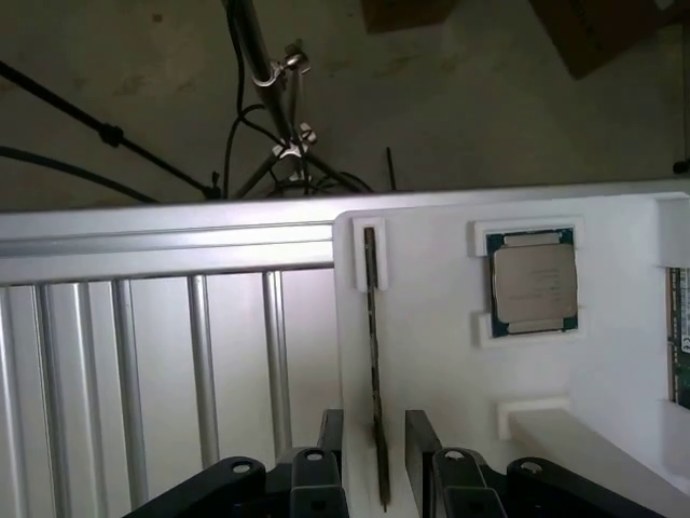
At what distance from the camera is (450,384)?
22.3cm

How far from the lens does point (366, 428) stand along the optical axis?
0.723 feet

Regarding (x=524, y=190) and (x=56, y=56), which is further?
(x=56, y=56)

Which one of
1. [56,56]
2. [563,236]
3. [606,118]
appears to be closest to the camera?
[563,236]

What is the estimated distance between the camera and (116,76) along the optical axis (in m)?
1.03

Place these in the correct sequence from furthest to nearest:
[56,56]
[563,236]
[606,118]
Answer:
[606,118]
[56,56]
[563,236]

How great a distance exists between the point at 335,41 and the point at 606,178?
0.78 m

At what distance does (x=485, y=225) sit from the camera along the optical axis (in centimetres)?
21.2

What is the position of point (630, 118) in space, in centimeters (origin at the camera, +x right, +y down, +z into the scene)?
(75.2, -38.3, 110.3)

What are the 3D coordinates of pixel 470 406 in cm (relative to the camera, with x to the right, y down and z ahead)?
(6.7, 7.5, 22.4)

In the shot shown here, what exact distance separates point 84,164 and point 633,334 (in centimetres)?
116.3

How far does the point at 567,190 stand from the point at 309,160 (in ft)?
1.78

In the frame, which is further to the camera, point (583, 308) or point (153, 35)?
point (153, 35)

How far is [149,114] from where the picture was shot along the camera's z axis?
1.04 m

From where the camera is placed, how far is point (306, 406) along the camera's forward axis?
23.0cm

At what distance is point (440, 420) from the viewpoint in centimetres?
22.3

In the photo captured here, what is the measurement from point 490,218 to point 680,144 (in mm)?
1244

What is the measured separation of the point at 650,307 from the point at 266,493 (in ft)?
0.75

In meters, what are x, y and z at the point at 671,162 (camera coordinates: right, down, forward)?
(0.865, -0.269, 1.110)

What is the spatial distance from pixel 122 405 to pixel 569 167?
3.804 ft

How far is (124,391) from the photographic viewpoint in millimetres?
224

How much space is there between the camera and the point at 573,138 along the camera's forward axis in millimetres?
1092

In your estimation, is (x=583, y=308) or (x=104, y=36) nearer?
(x=583, y=308)
